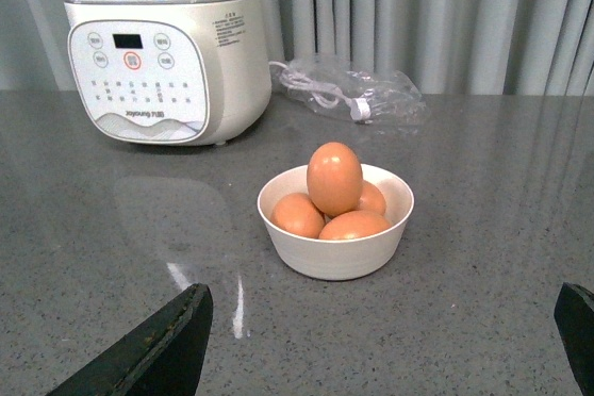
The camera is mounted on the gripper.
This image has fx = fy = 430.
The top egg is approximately 4.0 cm in width.
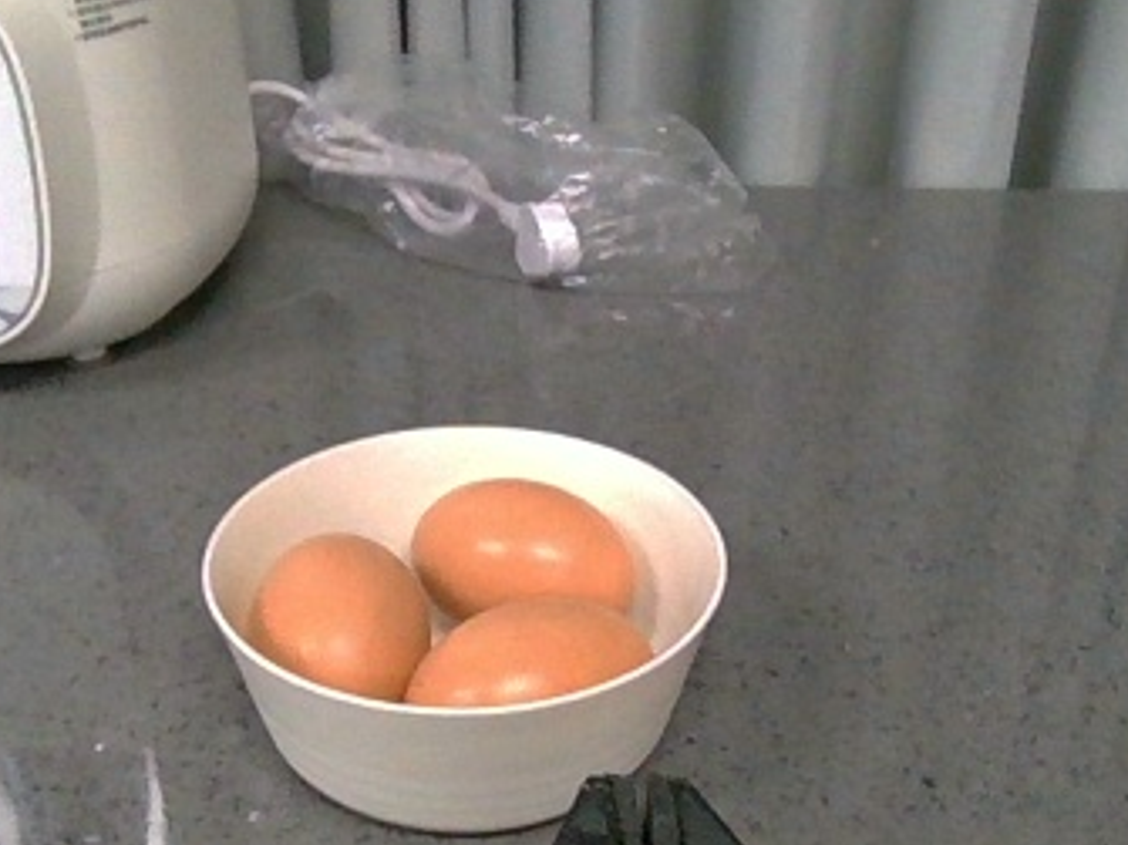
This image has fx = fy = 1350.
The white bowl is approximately 10.9 cm in width.
